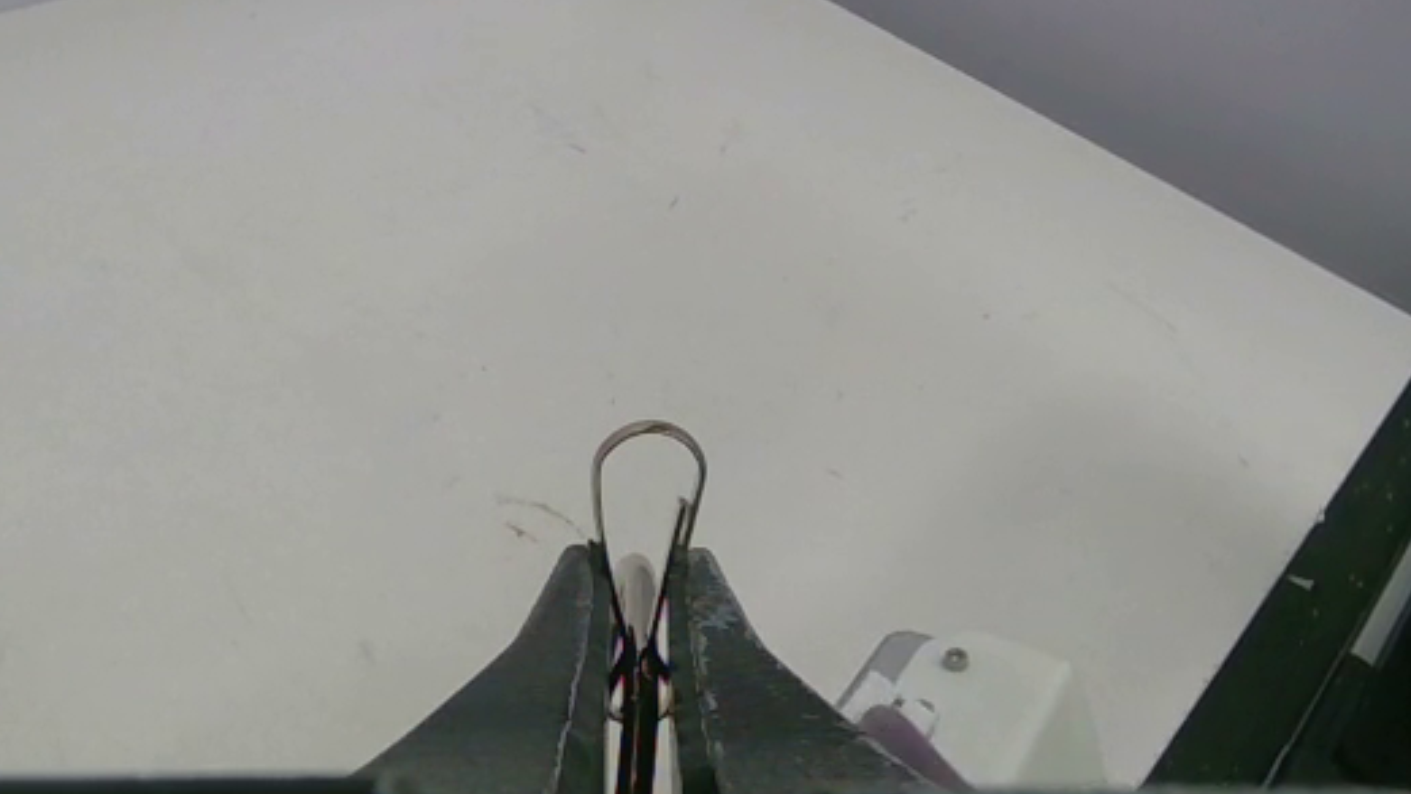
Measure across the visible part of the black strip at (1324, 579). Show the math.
Actual size ≈ 3.8 cm
Edge pixels: (1292, 558), (1368, 609)
Apparent size = √((1368 - 1292)² + (609 - 558)²) = 92 px
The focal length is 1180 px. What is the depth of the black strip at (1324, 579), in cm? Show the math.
Depth = focal length · actual size / apparent size = 1180 · 3.8 / 92 = 48.7 cm
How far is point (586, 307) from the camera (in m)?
0.566
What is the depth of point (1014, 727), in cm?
25.1
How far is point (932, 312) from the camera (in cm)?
60.5
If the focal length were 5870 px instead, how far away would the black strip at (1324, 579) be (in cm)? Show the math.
Depth = focal length · actual size / apparent size = 5870 · 3.8 / 92 = 242.5 cm
